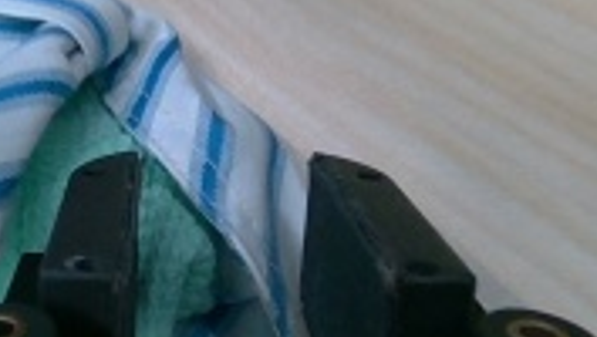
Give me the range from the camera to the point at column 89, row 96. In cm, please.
~11.3 cm
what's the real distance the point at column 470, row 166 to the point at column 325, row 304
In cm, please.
~5.6 cm
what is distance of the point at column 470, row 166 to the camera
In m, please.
~0.138 m
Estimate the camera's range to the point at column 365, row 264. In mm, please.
~80 mm
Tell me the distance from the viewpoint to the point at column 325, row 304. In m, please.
~0.091 m
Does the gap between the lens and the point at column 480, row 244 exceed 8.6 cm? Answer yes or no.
Yes
